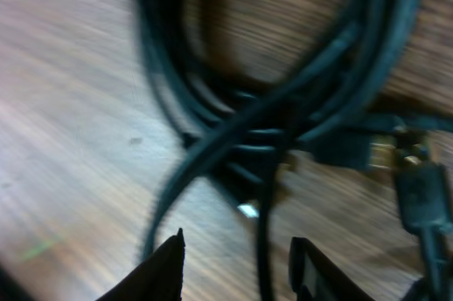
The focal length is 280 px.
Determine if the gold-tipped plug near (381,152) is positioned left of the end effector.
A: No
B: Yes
A: No
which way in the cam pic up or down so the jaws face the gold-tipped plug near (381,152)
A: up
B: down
A: up
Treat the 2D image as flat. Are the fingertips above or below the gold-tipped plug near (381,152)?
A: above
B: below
B: below
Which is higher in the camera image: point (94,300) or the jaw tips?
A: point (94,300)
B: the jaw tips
B: the jaw tips
